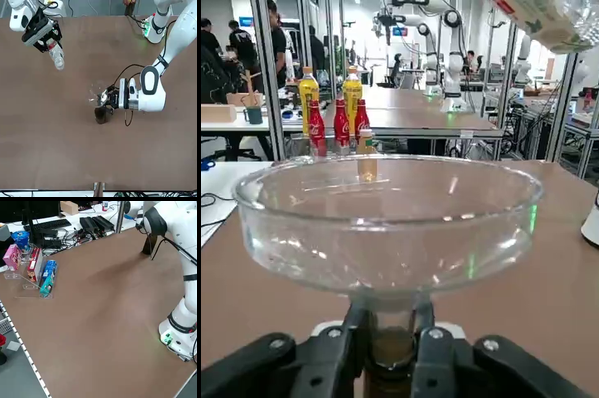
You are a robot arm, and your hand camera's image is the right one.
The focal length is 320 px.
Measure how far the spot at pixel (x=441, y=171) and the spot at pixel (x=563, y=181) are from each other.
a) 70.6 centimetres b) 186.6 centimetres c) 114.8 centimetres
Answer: c)
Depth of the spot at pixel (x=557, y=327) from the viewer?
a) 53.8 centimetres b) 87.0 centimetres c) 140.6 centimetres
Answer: a)
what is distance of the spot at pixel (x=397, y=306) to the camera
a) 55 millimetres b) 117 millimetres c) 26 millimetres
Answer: b)
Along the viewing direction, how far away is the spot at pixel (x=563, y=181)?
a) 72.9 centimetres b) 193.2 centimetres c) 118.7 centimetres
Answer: c)
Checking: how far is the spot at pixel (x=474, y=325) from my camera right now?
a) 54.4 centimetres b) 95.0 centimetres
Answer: a)
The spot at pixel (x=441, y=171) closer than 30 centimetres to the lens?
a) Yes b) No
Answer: a)
